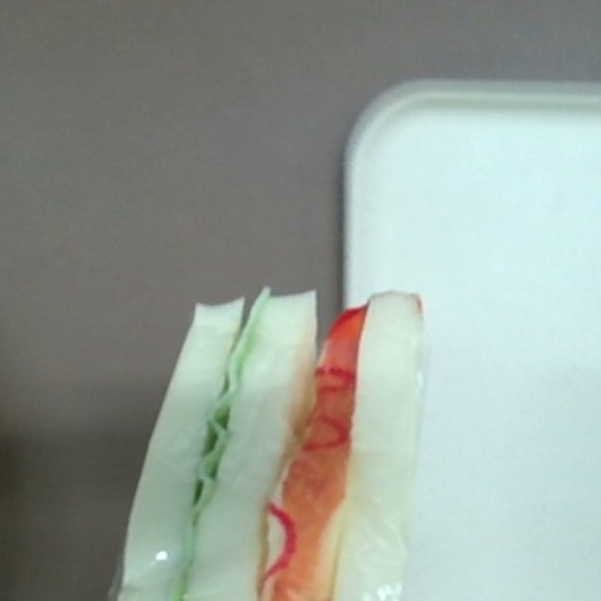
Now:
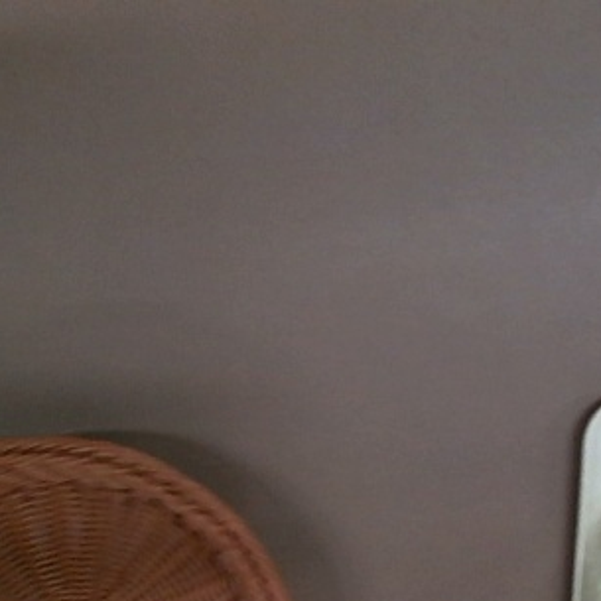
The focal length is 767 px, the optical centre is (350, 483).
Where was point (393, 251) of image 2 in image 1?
out of view
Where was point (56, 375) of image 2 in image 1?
out of view
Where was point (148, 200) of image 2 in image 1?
out of view
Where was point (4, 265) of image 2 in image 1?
out of view
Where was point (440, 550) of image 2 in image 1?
[139, 351]
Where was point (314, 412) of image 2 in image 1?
out of view
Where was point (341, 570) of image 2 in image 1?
out of view
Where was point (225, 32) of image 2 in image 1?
out of view
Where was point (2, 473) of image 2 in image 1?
out of view
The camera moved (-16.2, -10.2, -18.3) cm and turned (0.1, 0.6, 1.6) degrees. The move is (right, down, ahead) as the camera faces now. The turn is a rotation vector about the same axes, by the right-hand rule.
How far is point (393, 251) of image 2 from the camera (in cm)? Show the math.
In image 1: out of view, so can't triangulate
Depth ≈ 47.5 cm
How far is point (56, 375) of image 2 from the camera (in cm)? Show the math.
In image 1: out of view, so can't triangulate
Depth ≈ 48.7 cm
